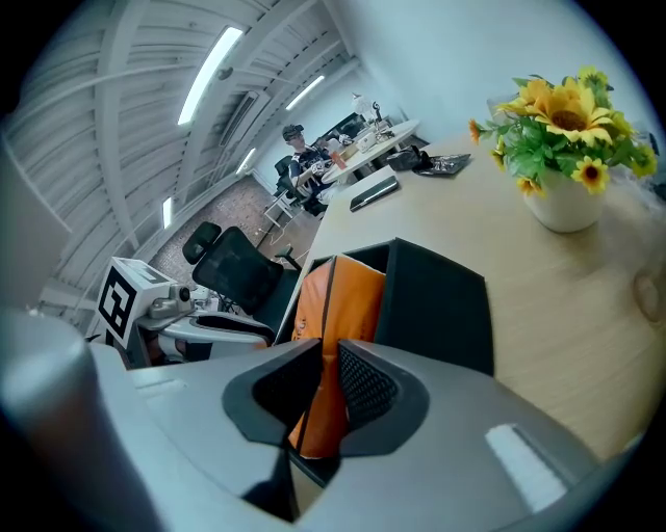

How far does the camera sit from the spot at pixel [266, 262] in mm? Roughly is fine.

I'd estimate 1214mm.

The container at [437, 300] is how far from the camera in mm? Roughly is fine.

I'd estimate 116mm.

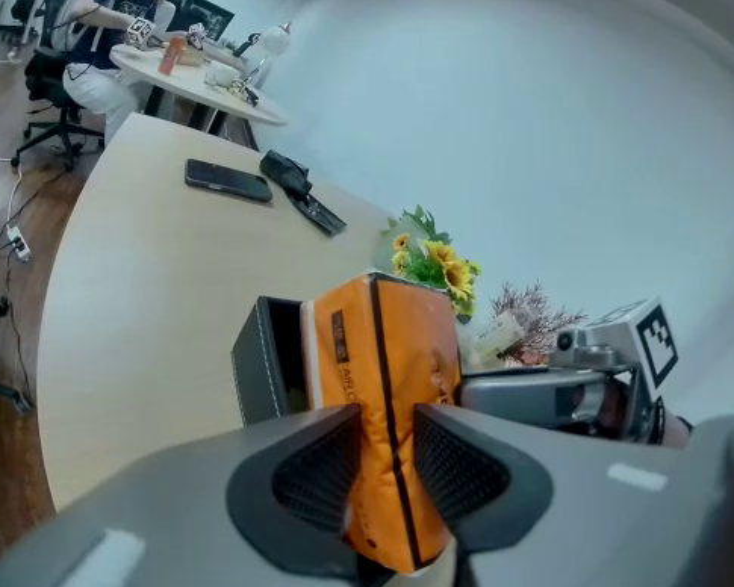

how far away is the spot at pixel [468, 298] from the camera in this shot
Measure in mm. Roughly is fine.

Close to 412mm.

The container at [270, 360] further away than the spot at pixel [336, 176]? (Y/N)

N

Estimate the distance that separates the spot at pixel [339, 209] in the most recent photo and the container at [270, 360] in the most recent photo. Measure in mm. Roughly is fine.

The distance is about 576mm.

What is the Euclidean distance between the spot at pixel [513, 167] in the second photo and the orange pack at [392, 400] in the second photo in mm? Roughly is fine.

~1053mm

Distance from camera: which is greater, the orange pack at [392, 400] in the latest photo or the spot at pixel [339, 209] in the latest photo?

That would be the spot at pixel [339, 209] in the latest photo.

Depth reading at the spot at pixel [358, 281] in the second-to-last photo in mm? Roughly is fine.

127mm.

